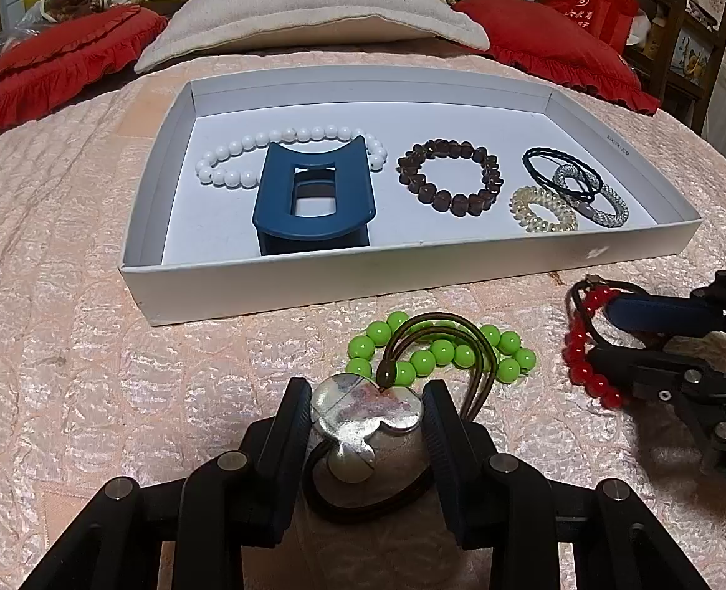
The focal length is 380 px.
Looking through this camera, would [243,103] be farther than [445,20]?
No

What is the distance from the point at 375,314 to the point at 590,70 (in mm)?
568

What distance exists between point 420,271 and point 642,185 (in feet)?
0.759

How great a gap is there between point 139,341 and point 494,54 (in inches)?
21.82

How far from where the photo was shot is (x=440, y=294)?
16.4 centimetres

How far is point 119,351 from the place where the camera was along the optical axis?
132mm

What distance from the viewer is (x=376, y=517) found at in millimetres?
104

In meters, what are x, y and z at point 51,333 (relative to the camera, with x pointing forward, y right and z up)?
(0.131, -0.141, -0.016)

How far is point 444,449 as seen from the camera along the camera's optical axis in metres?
0.088

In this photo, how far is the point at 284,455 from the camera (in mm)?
84

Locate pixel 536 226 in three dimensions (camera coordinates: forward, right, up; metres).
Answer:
(0.197, 0.097, 0.039)

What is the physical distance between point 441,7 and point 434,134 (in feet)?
0.920

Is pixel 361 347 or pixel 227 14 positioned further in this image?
pixel 227 14

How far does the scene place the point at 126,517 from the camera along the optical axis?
55mm

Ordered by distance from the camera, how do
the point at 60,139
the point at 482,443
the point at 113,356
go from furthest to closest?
the point at 60,139 → the point at 113,356 → the point at 482,443

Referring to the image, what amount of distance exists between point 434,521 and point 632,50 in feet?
4.659

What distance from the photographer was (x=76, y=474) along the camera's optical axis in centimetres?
9.8

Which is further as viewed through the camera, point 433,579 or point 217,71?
point 217,71

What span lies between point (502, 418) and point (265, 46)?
466mm

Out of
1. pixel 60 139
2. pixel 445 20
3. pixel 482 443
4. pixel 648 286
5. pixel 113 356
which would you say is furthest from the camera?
pixel 445 20

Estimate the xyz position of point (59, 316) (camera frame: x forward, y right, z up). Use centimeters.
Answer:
(13.7, -14.1, -0.9)

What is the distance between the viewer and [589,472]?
4.51 inches

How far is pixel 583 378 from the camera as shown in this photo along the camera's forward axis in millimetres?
137
